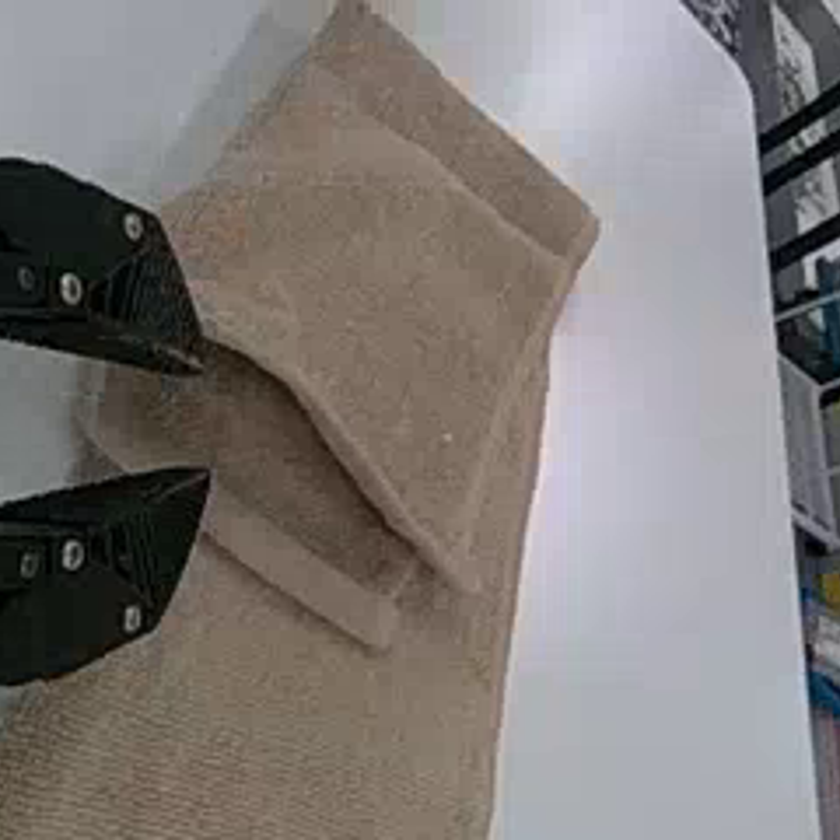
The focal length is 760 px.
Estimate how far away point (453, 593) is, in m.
0.290
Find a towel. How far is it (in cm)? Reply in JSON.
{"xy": [379, 236], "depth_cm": 31.4}
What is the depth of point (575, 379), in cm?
40.9
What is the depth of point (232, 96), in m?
0.327
